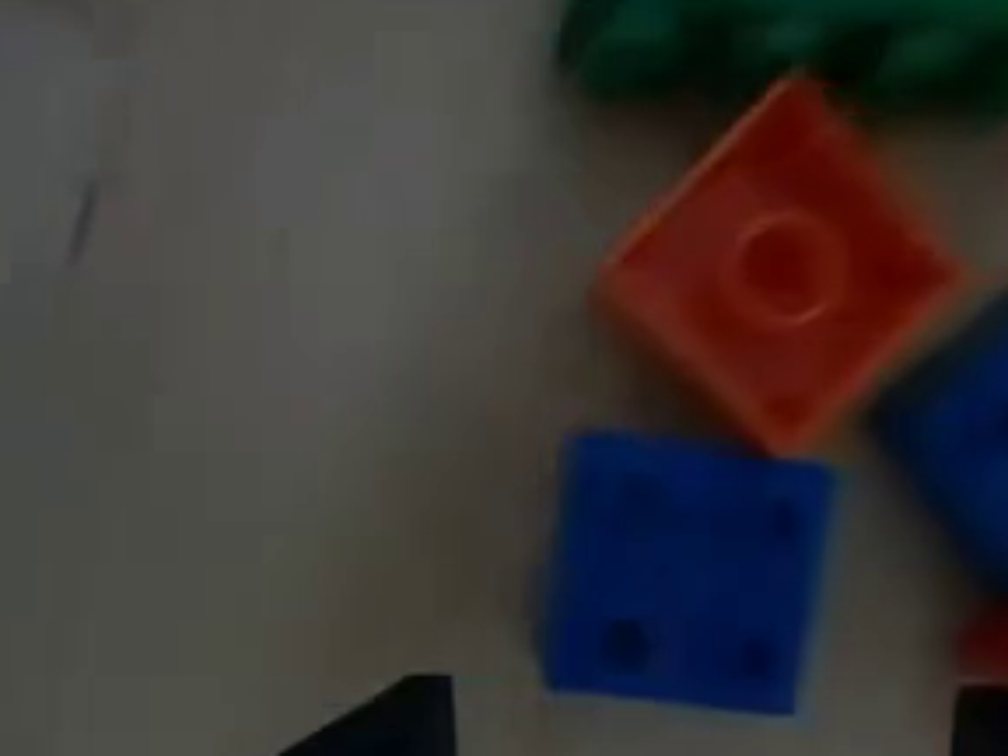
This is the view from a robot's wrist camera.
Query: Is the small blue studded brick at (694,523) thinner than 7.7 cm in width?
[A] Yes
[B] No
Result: A
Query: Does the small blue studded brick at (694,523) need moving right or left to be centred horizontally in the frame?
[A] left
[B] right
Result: A
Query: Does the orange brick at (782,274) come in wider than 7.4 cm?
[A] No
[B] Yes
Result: A
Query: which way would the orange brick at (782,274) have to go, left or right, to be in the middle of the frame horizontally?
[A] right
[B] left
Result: B
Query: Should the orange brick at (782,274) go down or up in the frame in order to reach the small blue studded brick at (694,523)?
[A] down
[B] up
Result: A
